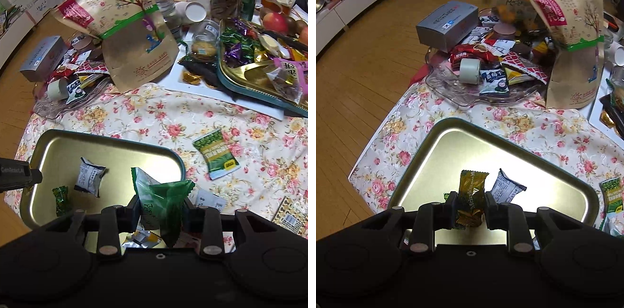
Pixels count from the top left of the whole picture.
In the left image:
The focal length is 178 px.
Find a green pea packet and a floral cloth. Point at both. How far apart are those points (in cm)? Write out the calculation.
Green pea packet: at (217, 154), depth ~ 26.4 cm
Floral cloth: at (264, 167), depth ~ 25.9 cm
Difference across the image ~ 8.8 cm
Depth difference = 26.4 - 25.9 = 0.5 cm
Distance = sqrt(difference across the image**2 + depth difference**2) = sqrt(8.8**2 + 0.5**2) = 8.8 cm
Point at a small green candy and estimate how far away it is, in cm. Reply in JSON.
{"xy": [61, 201], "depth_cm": 27.5}
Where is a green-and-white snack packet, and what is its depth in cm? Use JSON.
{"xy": [172, 197], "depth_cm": 12.4}
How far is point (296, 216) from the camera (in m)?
0.210
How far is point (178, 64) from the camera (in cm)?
31.9
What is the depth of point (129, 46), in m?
0.263
